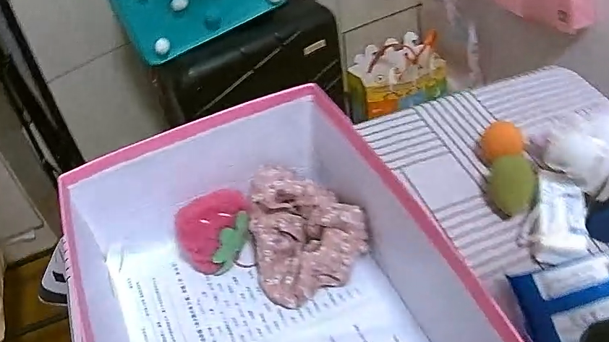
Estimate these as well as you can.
Question: If I exchange the positions of the orange ball located at (x=501, y=139) and the pink plush strawberry located at (x=210, y=228), which way does the pink plush strawberry located at (x=210, y=228) travel in this photo, right or left?
Answer: right

Question: If the pink plush strawberry located at (x=210, y=228) is struck on the side facing toward the orange ball located at (x=501, y=139), which way does it get knocked from the camera's view, left or right?
Answer: left

